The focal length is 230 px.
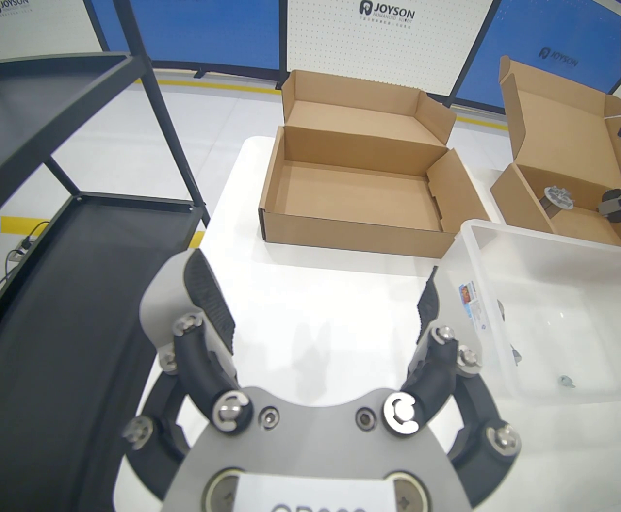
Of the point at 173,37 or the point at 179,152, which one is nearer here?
the point at 179,152

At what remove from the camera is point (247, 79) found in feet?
5.88

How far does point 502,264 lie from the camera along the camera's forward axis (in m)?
0.32

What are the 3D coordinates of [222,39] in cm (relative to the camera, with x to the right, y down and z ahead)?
(-57.5, -151.5, 151.9)

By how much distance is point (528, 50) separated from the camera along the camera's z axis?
1.45 metres

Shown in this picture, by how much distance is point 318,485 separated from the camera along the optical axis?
0.161 feet

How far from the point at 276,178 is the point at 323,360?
0.28 metres

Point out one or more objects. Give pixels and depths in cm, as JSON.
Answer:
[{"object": "bin", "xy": [532, 311], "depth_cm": 32.4}]

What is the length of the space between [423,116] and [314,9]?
1476mm

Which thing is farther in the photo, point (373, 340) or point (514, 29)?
point (514, 29)

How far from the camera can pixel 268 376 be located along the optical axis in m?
0.24

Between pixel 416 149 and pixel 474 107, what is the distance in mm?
2140

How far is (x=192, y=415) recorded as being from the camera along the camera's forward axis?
0.717 feet

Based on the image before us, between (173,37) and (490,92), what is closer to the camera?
(173,37)

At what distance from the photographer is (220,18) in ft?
4.66

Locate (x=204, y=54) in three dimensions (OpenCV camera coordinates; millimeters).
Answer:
(-735, -1479, 1596)

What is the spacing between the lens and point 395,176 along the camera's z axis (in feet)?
1.50

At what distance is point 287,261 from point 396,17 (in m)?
1.93
